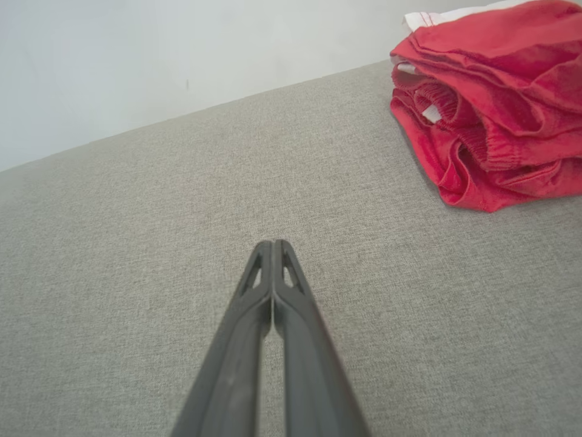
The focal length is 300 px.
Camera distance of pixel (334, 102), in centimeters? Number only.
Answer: 33.2
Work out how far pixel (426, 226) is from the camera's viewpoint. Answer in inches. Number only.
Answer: 7.3
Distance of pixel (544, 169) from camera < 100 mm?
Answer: No
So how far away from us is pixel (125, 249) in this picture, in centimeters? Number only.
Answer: 22.7
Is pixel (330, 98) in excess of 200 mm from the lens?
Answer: Yes
